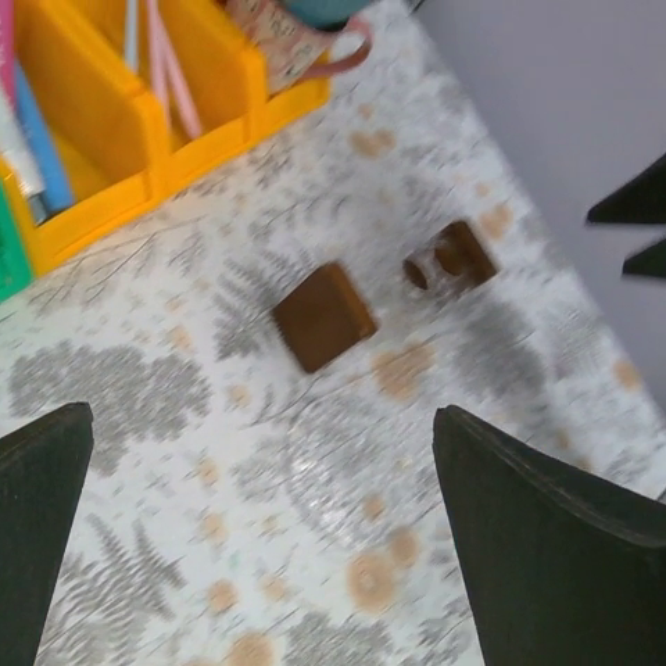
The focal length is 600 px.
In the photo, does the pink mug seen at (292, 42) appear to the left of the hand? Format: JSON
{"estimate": false}
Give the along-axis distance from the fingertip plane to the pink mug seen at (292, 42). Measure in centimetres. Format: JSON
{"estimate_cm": 40.0}
